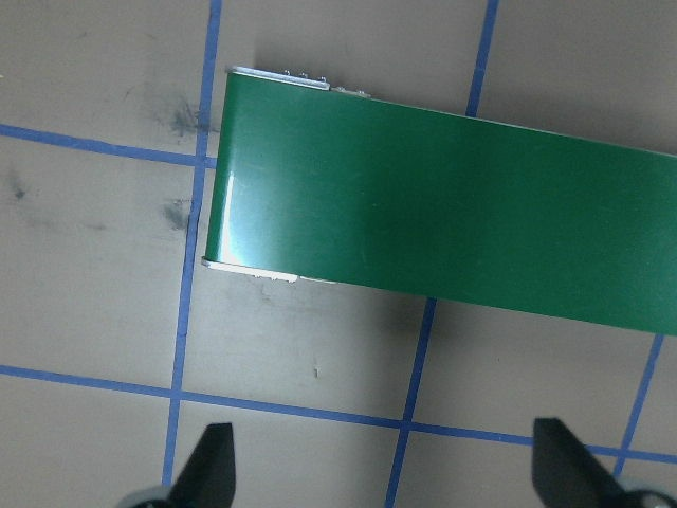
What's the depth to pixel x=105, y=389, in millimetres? 498 mm
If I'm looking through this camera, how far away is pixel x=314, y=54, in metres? 0.44 m
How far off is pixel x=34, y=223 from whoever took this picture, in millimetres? 463 mm
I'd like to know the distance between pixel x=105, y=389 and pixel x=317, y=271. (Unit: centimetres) 27 cm
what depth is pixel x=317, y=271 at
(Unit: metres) 0.41 m
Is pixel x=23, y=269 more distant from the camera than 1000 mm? no
